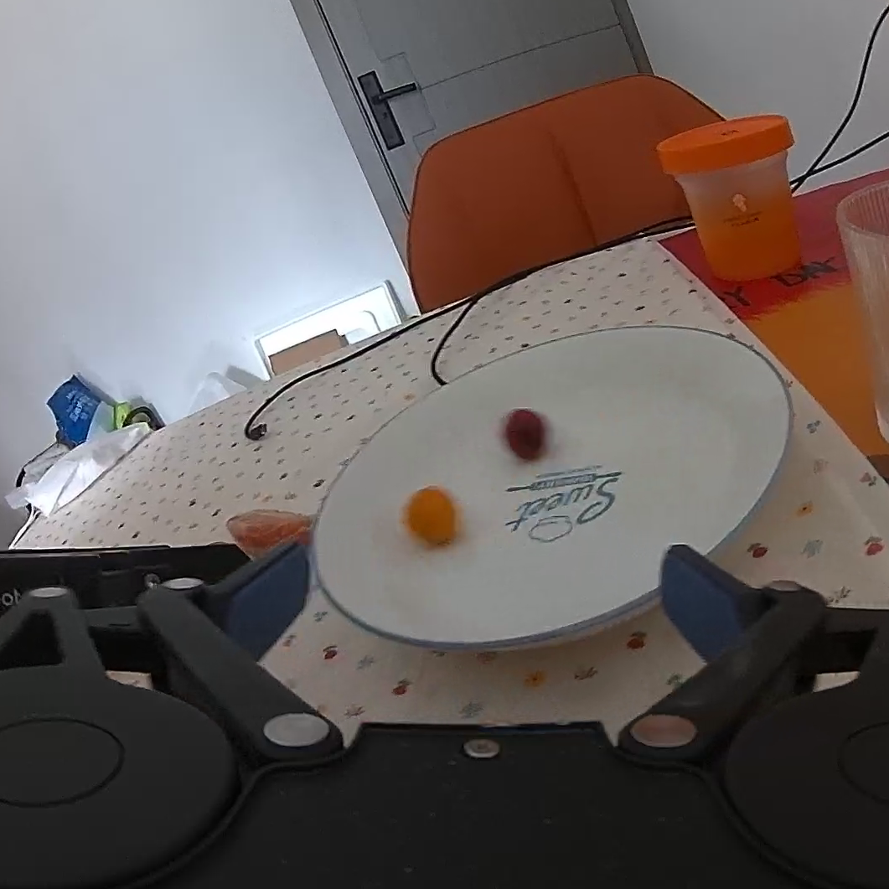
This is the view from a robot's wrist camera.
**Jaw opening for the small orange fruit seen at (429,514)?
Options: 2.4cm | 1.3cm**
2.4cm

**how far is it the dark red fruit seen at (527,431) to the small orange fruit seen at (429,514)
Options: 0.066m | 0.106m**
0.066m

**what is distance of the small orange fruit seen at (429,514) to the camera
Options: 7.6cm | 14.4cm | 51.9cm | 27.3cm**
27.3cm

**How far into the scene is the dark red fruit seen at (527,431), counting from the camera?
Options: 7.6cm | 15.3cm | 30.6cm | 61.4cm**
30.6cm

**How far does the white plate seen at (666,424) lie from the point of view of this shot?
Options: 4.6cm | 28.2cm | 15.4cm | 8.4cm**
28.2cm

